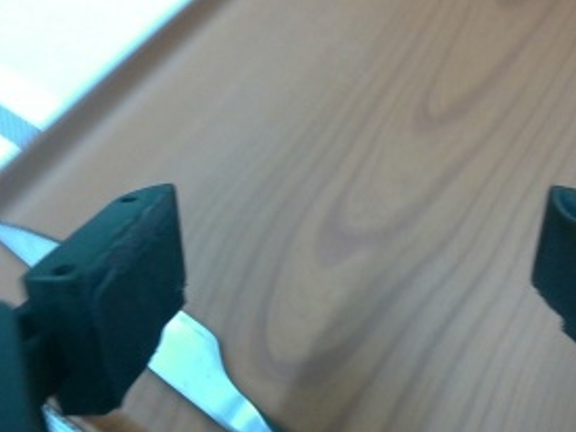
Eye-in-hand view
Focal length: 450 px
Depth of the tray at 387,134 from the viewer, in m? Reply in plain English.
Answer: The distance from the camera to the tray at 387,134 is 0.201 m.
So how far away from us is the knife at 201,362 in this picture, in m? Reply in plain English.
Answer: The knife at 201,362 sits 0.158 m from the camera.
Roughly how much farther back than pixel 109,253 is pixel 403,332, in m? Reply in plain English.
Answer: Along the optical axis, pixel 403,332 is offset behind pixel 109,253 by 0.087 m.
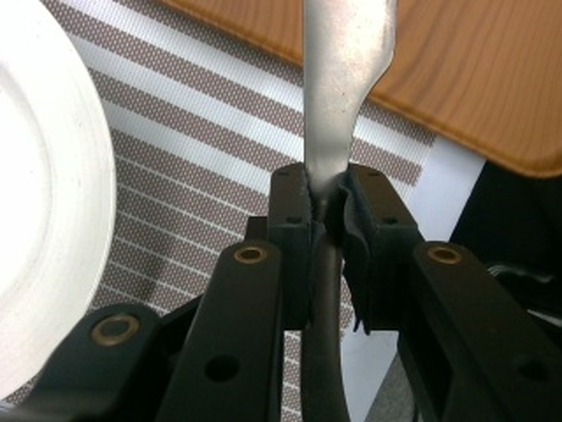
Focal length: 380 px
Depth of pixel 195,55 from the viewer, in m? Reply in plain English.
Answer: The distance from the camera to pixel 195,55 is 0.191 m.
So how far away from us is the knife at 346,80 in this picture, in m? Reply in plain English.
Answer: The knife at 346,80 sits 0.092 m from the camera.
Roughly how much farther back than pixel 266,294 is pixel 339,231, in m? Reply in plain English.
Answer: Along the optical axis, pixel 339,231 is offset behind pixel 266,294 by 0.037 m.
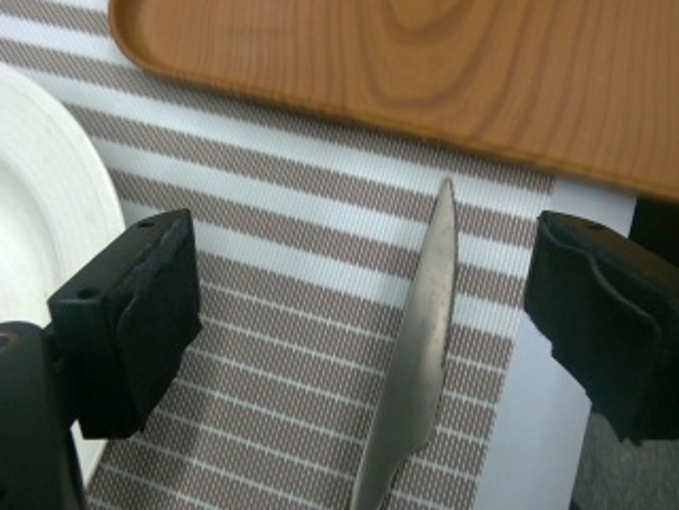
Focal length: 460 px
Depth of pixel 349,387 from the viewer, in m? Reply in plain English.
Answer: The distance from the camera to pixel 349,387 is 0.171 m.
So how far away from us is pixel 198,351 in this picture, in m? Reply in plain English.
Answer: Pixel 198,351 sits 0.177 m from the camera.
